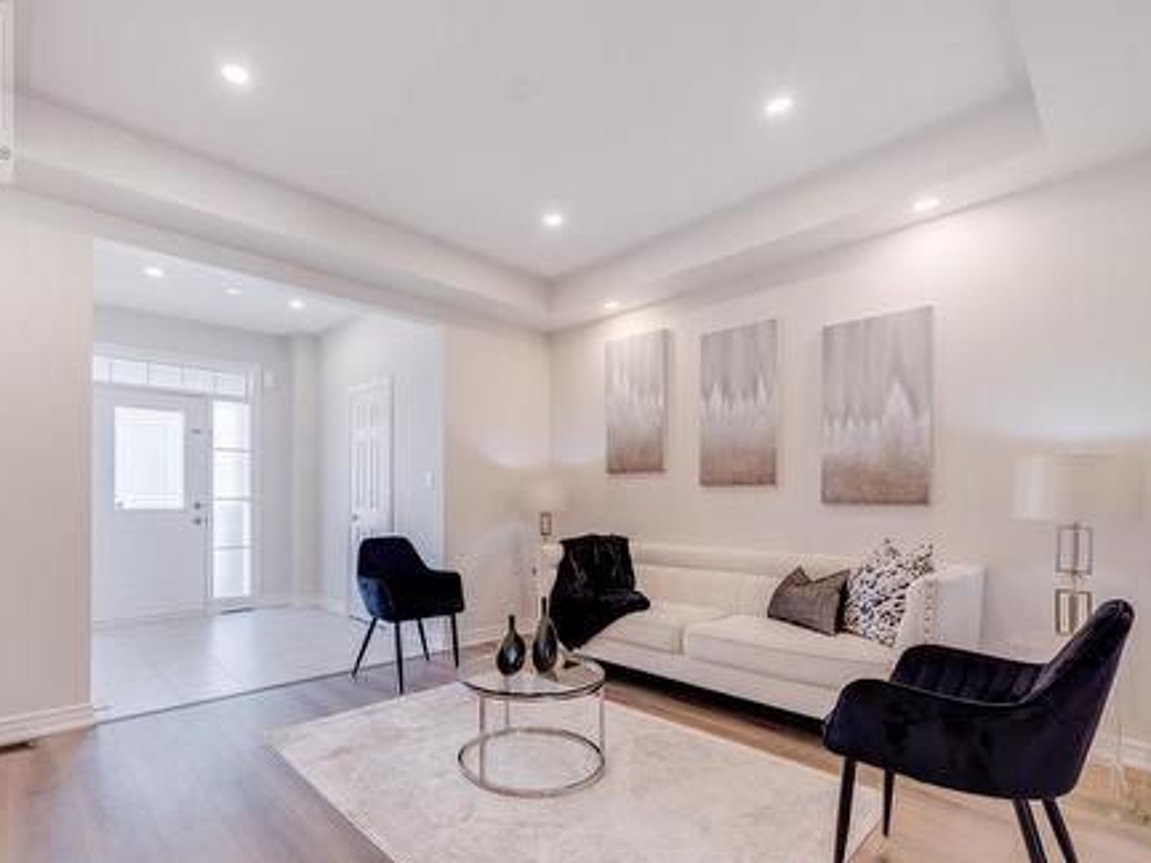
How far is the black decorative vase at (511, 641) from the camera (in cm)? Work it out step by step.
Endpoints: (516, 617), (498, 671)
Actual size ≈ 24.0 cm
Size in pixels = √((516 - 498)² + (671 - 617)²) = 57 px
Focal length ≈ 610 px
Distance = focal length × actual size / size in pixels = 610 × 24.0 / 57 = 256.8 cm
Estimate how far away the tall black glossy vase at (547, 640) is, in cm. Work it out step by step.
Endpoints: (545, 596), (545, 675)
Actual size ≈ 34.0 cm
Size in pixels = 675 - 596 = 79 px
Distance = focal length × actual size / size in pixels = 610 × 34.0 / 79 = 262.5 cm
